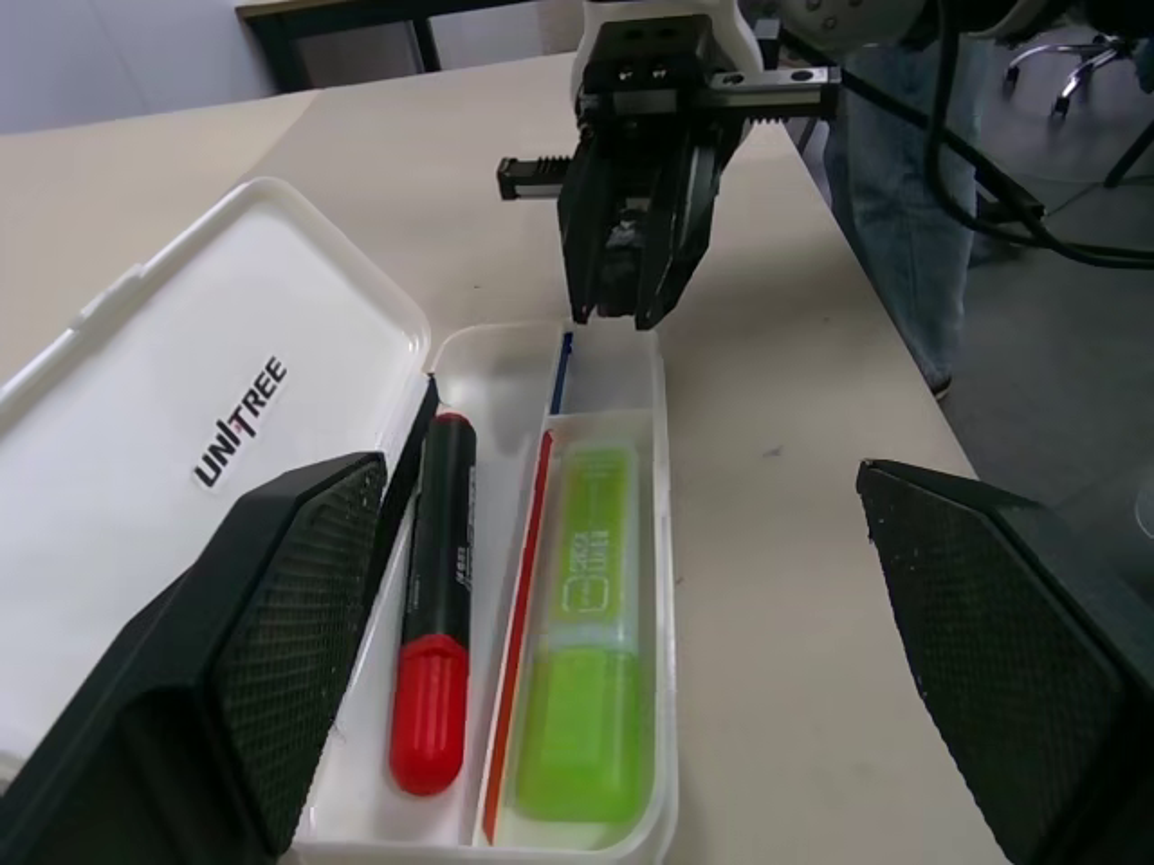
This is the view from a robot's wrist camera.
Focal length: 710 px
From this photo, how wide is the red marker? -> Approximately 0.7 in
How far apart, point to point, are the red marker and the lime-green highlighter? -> Approximately 1.6 in
